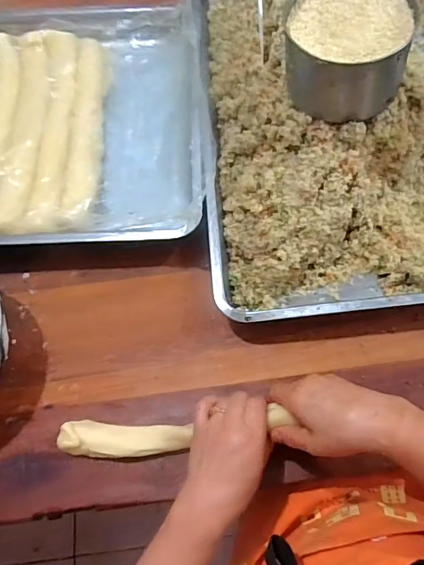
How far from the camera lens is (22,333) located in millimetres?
584

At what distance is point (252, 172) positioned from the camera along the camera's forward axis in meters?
0.564

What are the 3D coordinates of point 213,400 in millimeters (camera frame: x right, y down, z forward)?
(4, 129, 457)

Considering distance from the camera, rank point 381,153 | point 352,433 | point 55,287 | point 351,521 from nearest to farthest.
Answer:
point 352,433
point 351,521
point 381,153
point 55,287

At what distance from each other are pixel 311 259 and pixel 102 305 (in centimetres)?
27.1

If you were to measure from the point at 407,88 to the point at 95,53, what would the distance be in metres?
0.453

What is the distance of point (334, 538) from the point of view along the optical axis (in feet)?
1.333

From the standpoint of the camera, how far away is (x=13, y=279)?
62.4 cm

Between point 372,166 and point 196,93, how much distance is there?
25.7 cm

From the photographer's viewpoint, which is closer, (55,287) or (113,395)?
(113,395)

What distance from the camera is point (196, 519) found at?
375mm

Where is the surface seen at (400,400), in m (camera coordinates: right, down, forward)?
(0.169, 0.107, 0.361)

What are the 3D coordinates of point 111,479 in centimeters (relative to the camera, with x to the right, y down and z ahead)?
(-11.1, 22.7, 48.4)

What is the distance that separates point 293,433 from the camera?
40.4 centimetres

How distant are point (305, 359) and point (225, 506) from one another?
0.209 meters

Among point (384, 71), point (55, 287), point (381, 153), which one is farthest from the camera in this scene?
point (55, 287)

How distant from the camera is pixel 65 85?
0.709m

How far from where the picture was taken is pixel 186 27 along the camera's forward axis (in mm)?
698

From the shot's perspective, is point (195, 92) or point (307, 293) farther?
point (195, 92)

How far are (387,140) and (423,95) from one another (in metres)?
0.074

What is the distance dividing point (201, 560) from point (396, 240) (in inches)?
16.79

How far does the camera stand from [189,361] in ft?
1.768

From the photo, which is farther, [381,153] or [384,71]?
[381,153]
